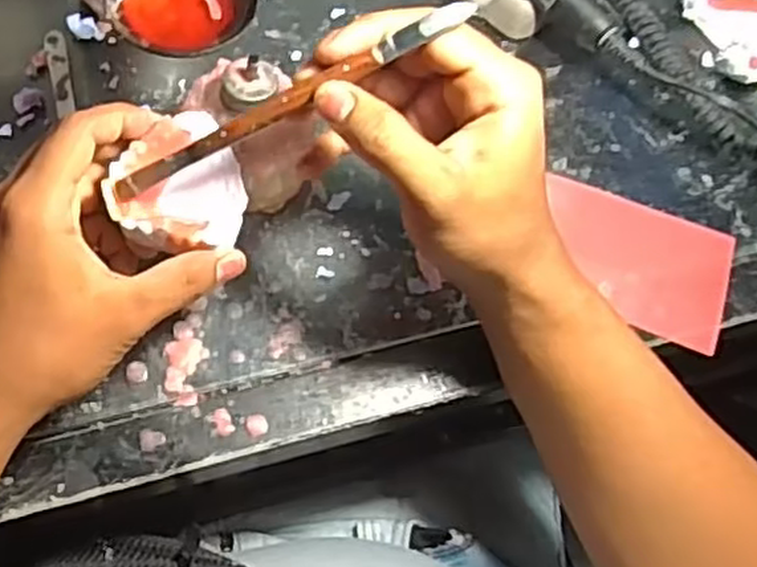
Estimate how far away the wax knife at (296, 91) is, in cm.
35.8
